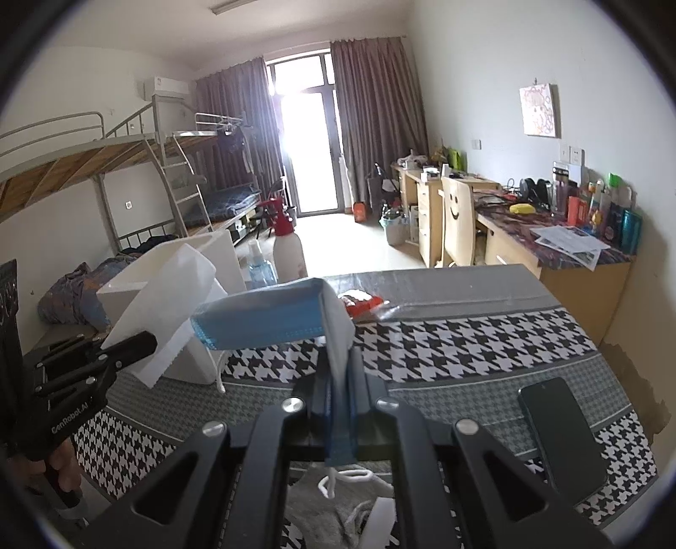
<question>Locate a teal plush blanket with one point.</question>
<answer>teal plush blanket not found</answer>
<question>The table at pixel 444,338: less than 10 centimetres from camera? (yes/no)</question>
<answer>no</answer>
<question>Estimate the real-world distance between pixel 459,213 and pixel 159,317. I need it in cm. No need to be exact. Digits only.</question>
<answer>112</answer>
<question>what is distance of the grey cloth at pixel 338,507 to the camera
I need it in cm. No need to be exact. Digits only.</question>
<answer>15</answer>
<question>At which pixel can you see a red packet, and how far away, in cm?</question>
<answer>363,302, 40 centimetres</answer>
